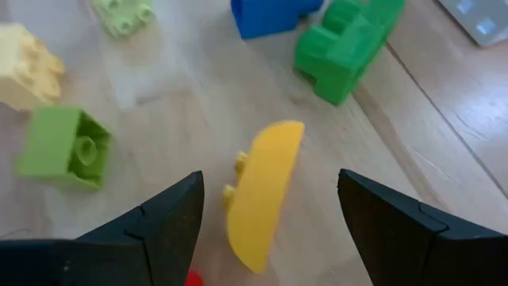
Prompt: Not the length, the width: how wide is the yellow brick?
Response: 20 mm

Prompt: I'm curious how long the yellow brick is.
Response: 56 mm

